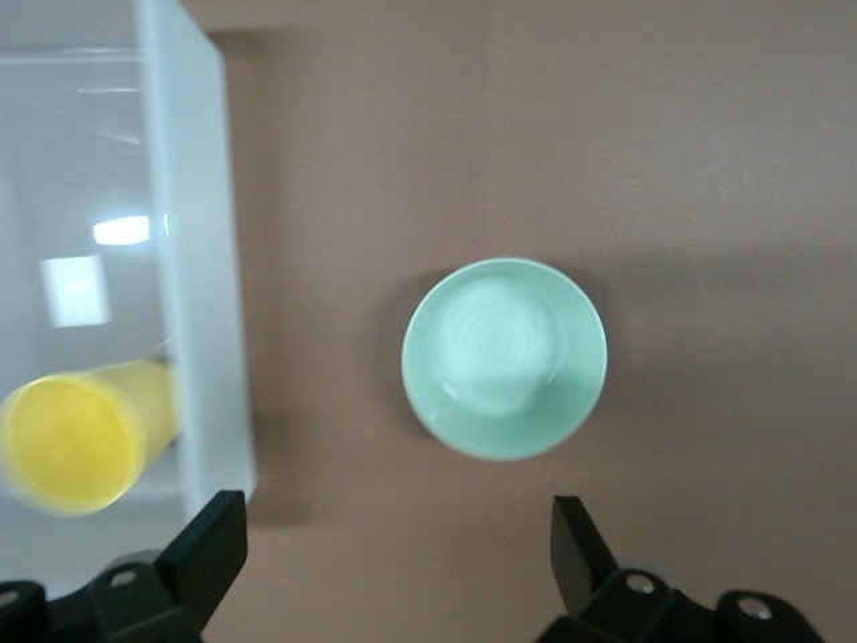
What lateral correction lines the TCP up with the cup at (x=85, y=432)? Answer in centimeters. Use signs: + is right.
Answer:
-18.3
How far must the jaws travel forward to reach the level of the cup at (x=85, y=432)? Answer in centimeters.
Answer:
12.1
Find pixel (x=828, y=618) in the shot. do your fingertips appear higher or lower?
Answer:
higher
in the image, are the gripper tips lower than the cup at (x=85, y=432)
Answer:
yes
